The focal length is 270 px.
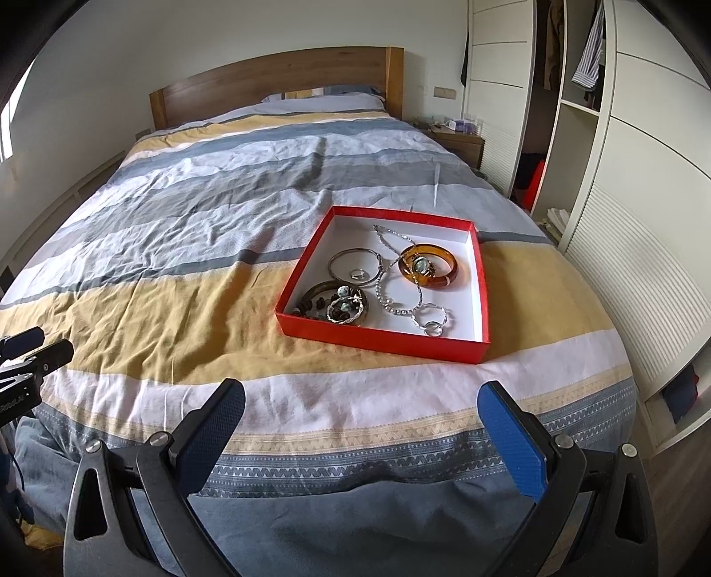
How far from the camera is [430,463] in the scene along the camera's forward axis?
18.2 cm

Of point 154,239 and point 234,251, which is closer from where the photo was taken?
point 234,251

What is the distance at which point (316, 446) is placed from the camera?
196mm

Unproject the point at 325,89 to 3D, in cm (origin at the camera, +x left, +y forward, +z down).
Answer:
(23.7, 136.0, -137.3)

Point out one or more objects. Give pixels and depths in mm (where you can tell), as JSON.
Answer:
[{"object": "small ring", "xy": [358, 274]}, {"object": "silver bangle", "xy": [342, 257]}, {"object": "shallow red box", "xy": [377, 340], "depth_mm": 247}, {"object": "amber bangle", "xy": [449, 271]}, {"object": "silver chain", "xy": [389, 307]}, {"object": "bedside table", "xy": [458, 137], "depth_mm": 1436}]

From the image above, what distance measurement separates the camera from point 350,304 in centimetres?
29.5

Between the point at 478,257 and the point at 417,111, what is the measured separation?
6.189 feet

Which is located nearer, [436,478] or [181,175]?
[436,478]

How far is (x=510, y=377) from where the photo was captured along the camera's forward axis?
22.6 centimetres

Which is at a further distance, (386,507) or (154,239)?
(154,239)

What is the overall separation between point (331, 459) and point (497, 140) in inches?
70.30

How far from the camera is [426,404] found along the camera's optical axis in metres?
0.21

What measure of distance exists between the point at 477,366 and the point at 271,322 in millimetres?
219

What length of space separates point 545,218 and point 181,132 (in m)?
2.17

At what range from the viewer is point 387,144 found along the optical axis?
2.436 ft

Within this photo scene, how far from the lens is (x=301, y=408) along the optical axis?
217 mm

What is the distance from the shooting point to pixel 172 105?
1.24 metres

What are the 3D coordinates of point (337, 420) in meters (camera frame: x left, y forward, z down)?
(0.020, 0.209, 0.096)
